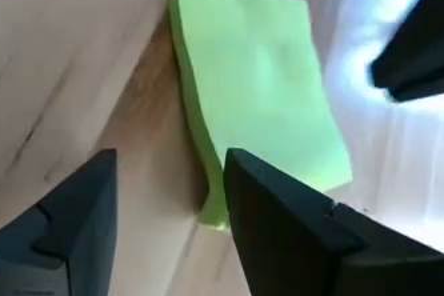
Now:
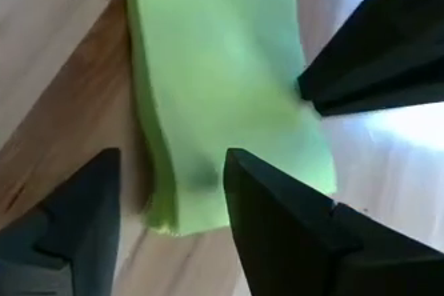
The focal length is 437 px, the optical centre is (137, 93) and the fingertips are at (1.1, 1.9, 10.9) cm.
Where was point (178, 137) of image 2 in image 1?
[222, 142]
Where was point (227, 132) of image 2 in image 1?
[260, 134]
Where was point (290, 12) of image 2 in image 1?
[303, 21]
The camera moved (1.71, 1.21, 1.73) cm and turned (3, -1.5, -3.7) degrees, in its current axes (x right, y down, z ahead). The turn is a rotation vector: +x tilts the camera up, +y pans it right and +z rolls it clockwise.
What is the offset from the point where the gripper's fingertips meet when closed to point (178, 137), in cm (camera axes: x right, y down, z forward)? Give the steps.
Match in image 1: (222, 142)
Lens distortion: small
Without the rotation = (222, 142) rotated by (-3, 1.5, 3.7) degrees = (230, 171)
Disparity in x = 230 - 178 = 52 px
Pixels from centre = 230 - 137 = 93 px
Depth = (focal length * move right - pixels from centre * move ahead) / disparity = (437 * 1.71 - 93 * 1.73) / 52 = (747.27 - 160.89) / 52 = 586.38 / 52 = 11.3 cm
Right of the camera = (x - centre x) * depth / focal length = (178 - 137) * 11.3 / 437 = 1.1 cm
Down from the camera = (y - centre y) * depth / focal length = (137 - 93) * 11.3 / 437 = 1.1 cm
From the fingertips = (right, down, depth) - fingertips = (1.1, 1.1, 11.3) - (1.1, 1.9, 10.9) = (0.0, -0.8, 0.4) cm
Between the fingers? maybe
